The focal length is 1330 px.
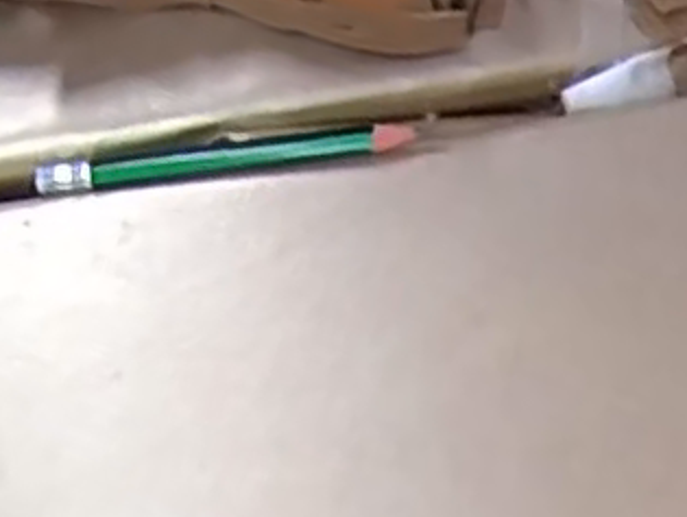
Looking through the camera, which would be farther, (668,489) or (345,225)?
(345,225)

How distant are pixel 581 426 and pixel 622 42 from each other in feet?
0.352

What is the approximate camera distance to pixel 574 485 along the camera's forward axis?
1.011 feet

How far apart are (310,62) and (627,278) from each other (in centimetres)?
10.1

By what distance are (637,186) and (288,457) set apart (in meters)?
0.112

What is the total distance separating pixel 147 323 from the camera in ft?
1.082

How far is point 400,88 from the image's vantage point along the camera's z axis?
35.4 centimetres

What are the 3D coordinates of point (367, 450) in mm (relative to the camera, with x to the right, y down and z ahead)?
(6, 45, 315)

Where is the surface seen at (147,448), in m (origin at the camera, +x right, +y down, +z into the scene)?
(-0.047, 0.045, 0.318)

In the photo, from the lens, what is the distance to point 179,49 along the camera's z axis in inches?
14.14

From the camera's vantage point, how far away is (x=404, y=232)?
1.104ft

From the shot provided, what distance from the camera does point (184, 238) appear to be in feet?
1.114

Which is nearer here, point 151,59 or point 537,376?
point 537,376

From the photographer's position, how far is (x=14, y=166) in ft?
1.156

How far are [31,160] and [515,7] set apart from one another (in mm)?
134

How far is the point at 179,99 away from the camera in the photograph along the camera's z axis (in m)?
0.356

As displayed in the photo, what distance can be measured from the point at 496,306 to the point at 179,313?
7.8 cm

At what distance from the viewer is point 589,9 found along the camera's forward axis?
1.172 ft

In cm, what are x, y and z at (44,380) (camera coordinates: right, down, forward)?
(-7.3, 3.0, 32.6)

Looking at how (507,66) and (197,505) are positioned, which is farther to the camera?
(507,66)

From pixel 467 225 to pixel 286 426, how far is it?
68mm
